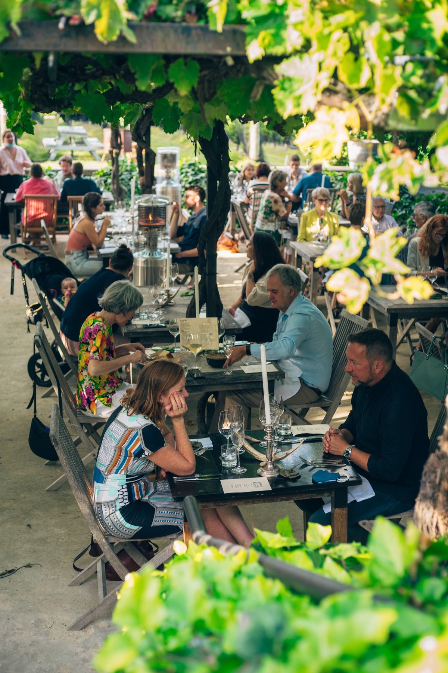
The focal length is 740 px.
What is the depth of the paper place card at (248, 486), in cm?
316.6
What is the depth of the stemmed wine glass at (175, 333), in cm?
530.1
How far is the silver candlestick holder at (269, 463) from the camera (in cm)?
330.9
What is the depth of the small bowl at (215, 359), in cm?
466.0
